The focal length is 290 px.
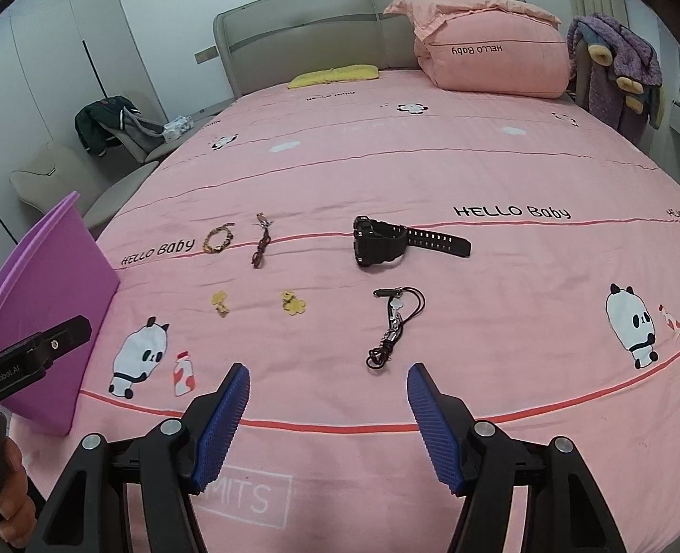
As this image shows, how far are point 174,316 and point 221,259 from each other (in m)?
0.104

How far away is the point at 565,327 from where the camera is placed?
222 mm

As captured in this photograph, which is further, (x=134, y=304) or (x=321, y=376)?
(x=134, y=304)

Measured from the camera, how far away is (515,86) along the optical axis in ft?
2.659

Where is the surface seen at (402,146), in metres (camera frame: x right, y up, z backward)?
(0.129, 0.267, -0.546)

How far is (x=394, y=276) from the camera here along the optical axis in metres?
0.308

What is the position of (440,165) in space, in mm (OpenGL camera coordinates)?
(178, 198, -468)

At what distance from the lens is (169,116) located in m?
1.724

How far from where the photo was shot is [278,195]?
479 mm

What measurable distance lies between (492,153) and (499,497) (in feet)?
1.964

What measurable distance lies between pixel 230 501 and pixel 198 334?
0.185 meters

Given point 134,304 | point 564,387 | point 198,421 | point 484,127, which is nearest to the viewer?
point 198,421

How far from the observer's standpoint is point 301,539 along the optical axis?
0.476ft

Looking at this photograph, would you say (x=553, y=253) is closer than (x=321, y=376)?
No

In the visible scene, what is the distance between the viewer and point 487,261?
29.9 centimetres

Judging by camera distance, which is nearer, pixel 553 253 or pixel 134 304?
pixel 553 253

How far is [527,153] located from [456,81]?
0.611m

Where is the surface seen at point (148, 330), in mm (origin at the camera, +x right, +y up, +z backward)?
(-248, -66, -314)

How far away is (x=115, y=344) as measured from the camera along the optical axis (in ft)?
1.011

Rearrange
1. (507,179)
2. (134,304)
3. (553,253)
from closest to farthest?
1. (553,253)
2. (134,304)
3. (507,179)

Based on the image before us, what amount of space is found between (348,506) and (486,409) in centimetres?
12.9

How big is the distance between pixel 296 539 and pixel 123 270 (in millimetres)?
516

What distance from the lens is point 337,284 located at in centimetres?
31.3
